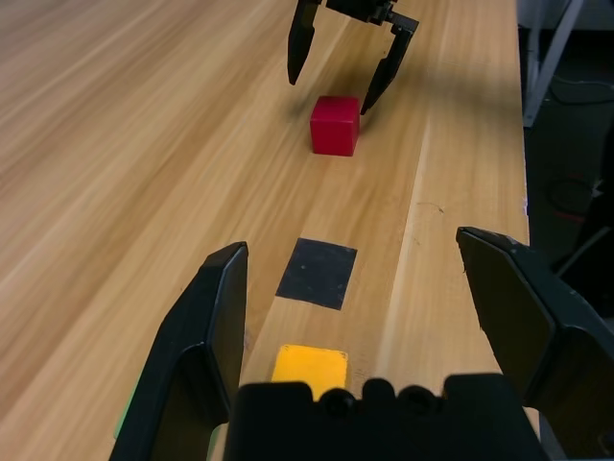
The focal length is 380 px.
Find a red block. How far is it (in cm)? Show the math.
Location: (336, 117)
Opposite edges: (333, 155), (336, 97)
Size in pixels = sqrt((336 - 333)**2 + (155 - 97)**2) = 58 px
Actual size ~ 5.5 cm
Distance = focal length * actual size / size in pixels = 380 * 5.5 / 58 = 36.0 cm
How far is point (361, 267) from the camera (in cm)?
29.6
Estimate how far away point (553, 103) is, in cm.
157.1
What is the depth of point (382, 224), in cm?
32.0
